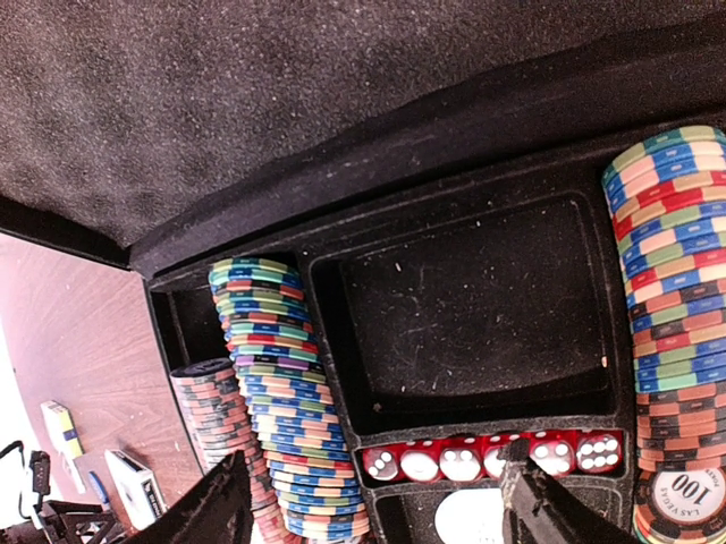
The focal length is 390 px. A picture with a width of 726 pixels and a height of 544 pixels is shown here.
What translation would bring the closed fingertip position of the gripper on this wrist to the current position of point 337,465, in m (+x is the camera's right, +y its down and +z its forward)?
(-0.014, 0.020, 0.041)

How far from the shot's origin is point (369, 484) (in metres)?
0.136

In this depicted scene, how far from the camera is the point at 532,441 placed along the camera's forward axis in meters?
0.111

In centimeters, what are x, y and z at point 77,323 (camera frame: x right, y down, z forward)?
(-28.7, 5.3, 30.2)

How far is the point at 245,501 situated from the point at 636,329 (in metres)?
0.113

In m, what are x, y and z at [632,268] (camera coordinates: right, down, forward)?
(0.067, 0.000, 0.082)

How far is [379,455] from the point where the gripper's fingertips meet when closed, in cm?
4.5

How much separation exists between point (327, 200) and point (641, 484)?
0.462 feet

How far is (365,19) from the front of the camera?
73 millimetres

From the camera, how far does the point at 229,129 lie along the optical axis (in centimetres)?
10.4

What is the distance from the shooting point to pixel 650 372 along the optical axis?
0.263 ft

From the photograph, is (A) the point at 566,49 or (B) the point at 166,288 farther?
(B) the point at 166,288

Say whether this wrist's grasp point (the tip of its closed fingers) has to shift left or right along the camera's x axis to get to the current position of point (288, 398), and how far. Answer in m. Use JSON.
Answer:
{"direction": "left", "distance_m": 0.030}

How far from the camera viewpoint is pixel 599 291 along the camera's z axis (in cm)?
10.4

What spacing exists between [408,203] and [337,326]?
61mm

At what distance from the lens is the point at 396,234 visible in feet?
0.391

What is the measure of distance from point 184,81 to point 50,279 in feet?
1.330

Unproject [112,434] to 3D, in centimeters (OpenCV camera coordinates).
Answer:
(-25.4, 16.4, 30.0)

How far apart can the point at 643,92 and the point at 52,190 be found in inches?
7.69

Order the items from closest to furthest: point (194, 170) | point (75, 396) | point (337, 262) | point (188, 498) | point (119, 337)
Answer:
point (188, 498), point (194, 170), point (337, 262), point (119, 337), point (75, 396)

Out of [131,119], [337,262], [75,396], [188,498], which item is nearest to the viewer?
[188,498]

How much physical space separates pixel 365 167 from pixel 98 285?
27.9 centimetres

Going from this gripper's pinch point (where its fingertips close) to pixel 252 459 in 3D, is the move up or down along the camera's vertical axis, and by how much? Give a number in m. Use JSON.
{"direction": "down", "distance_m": 0.029}

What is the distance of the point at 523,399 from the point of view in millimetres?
123

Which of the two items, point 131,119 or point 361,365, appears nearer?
point 131,119

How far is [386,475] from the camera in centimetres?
13.5

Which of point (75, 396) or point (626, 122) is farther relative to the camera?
point (75, 396)
